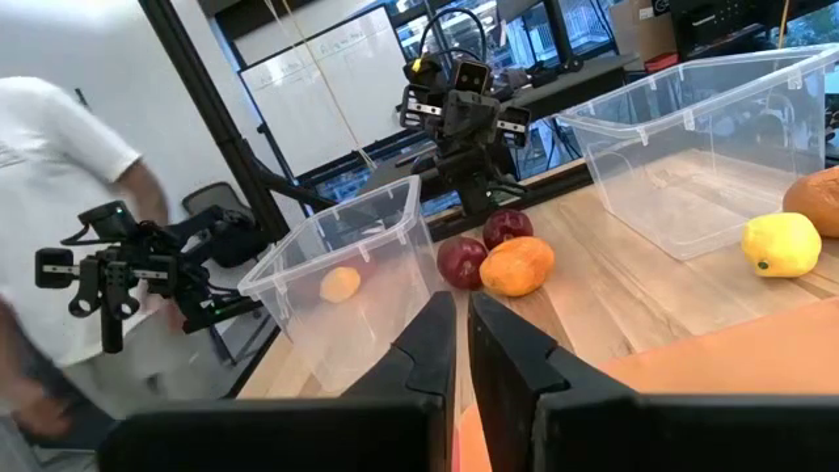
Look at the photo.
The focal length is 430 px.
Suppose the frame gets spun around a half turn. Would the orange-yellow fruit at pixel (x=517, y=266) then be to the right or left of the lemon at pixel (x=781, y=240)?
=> right
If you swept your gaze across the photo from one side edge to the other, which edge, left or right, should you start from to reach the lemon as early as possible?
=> right
